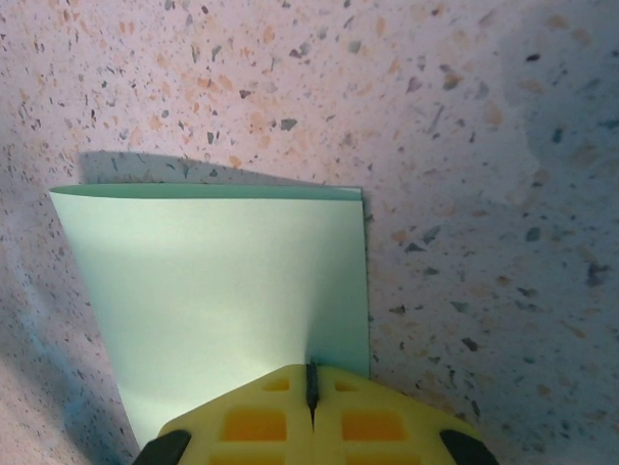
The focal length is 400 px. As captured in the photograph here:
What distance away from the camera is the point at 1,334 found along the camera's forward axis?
0.207 metres

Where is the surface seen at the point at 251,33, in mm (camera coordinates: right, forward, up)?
(-11, 76, 38)

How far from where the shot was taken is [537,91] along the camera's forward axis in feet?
0.180

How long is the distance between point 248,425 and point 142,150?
7.2 centimetres

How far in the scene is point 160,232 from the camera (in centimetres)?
10.0

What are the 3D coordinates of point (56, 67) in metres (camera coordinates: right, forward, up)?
(-0.071, 0.112, 0.046)

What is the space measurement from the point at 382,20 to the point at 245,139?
1.39 inches

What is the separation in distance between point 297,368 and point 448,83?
63mm

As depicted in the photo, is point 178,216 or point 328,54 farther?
point 178,216

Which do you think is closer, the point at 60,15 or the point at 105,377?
the point at 60,15

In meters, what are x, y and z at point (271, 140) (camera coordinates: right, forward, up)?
(-0.008, 0.081, 0.018)

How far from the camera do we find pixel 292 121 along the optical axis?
77 mm

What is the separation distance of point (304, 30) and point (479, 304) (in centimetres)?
5.6

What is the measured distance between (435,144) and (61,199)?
0.345ft

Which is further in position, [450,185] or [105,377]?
[105,377]

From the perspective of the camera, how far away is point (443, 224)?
67 mm

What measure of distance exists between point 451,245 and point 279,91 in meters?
0.043

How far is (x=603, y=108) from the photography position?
52 millimetres

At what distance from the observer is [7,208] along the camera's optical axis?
0.157 metres

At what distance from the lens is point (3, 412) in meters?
0.249

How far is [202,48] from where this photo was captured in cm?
8.3

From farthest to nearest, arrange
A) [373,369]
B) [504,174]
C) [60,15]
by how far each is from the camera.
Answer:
[60,15], [373,369], [504,174]

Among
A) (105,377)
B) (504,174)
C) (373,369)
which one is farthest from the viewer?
(105,377)
